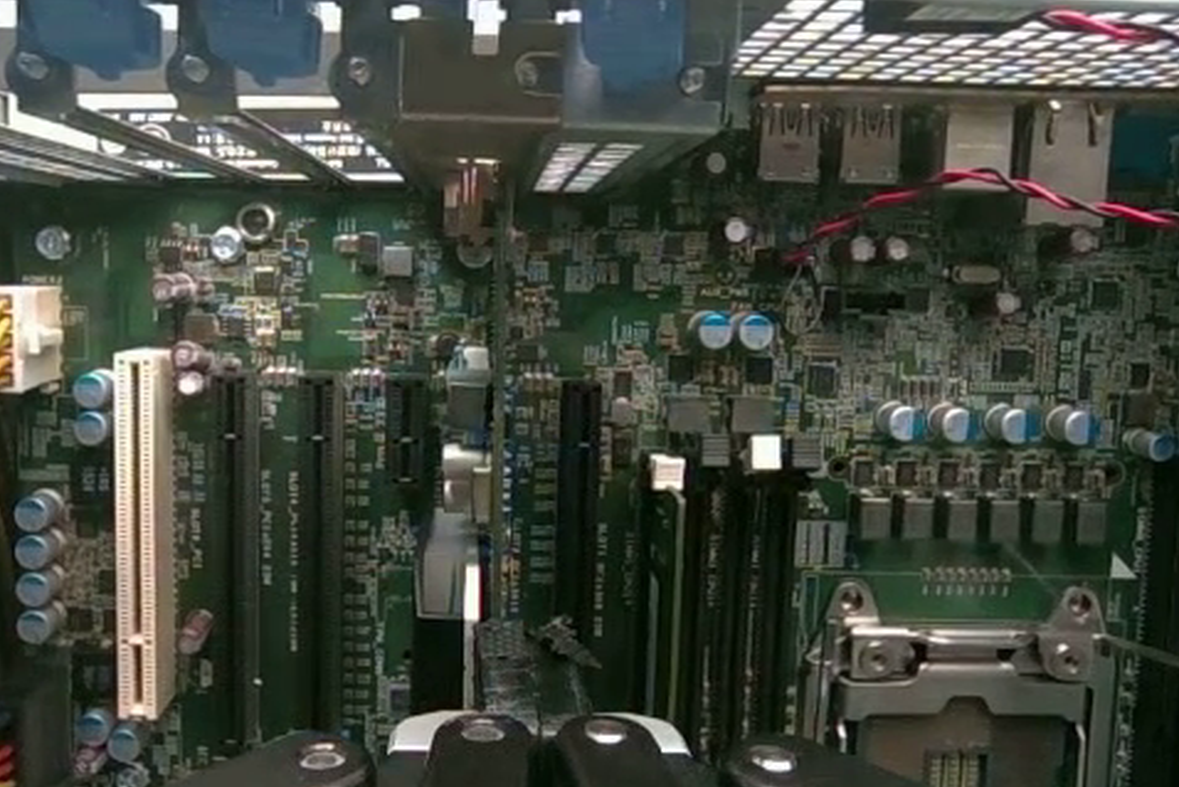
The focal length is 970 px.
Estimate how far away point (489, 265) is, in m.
0.230
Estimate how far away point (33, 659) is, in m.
0.234
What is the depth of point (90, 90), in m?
0.121
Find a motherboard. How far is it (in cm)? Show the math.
Location: (775, 474)
Edges: (20, 448), (1149, 483)
Apparent size = √((1149 - 20)² + (483 - 448)²) = 1130 px
Physical size ≈ 27.3 cm
Depth = focal length × physical size / apparent size = 970 × 27.3 / 1130 = 23.4 cm
